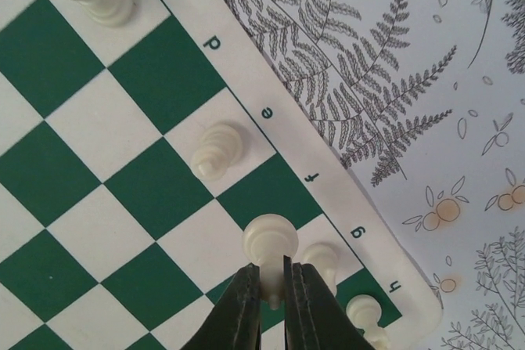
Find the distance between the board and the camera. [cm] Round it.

16

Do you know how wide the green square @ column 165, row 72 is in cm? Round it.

4

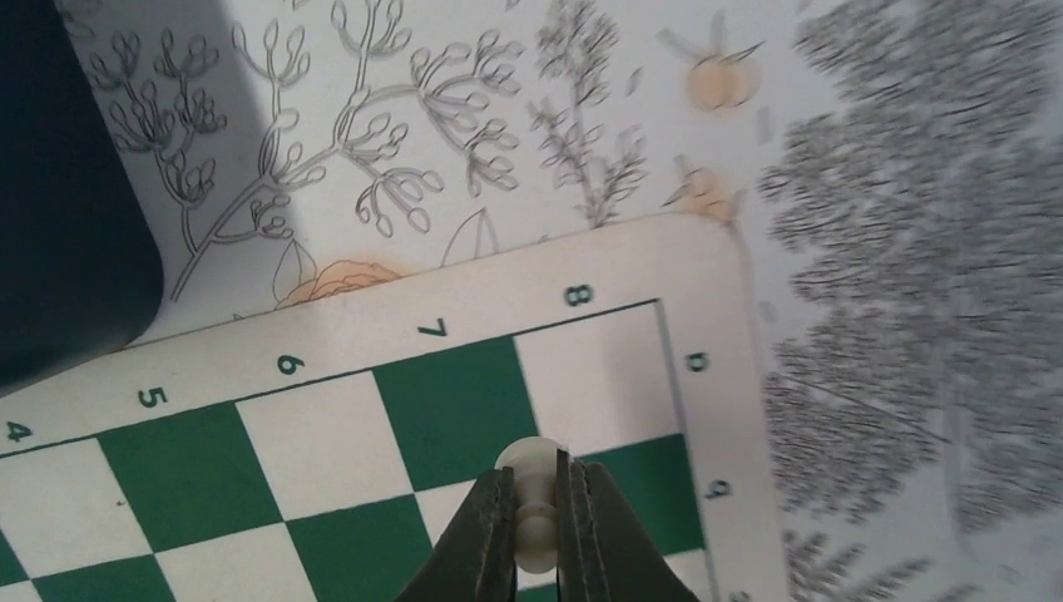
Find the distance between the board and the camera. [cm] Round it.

14

